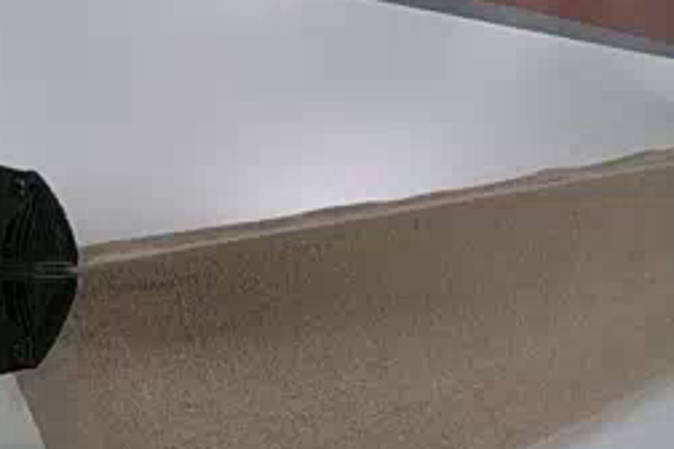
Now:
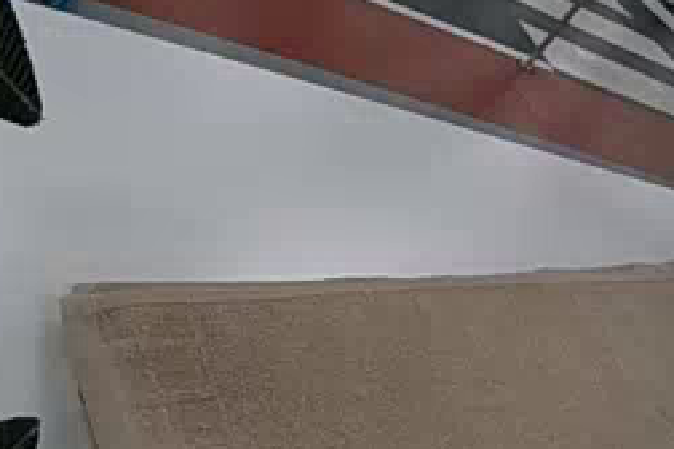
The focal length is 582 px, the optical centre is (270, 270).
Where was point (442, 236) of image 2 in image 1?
[435, 146]
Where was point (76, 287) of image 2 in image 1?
moved
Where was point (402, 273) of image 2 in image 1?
[392, 194]
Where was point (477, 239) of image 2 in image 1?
[473, 145]
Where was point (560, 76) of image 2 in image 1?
out of view
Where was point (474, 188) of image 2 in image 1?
[469, 87]
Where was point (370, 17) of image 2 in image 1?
out of view
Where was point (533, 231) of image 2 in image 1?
[535, 129]
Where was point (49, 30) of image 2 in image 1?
out of view
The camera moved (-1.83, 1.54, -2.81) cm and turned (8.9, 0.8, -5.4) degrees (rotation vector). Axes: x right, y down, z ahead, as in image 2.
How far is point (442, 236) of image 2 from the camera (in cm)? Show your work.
Match in image 1: (435, 146)
Lens distortion: small
With the camera's turn undone = (435, 146) rotated by (-8.9, -0.8, 5.4) degrees = (430, 254)
Shift in y = 254 − 236 = 18 px
Pixels from centre = 254 − 270 = -16 px
Depth = (focal length × move down − pixels from centre × move ahead) ÷ shift = (582 × 1.54 − (-16) × (-2.81)) ÷ 18 = (896.28 − 44.96) ÷ 18 = 851.32 ÷ 18 = 47.3 cm
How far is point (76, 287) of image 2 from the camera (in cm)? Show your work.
Match in image 1: it moved, so can't triangulate
Estimated depth ≈ 30.8 cm
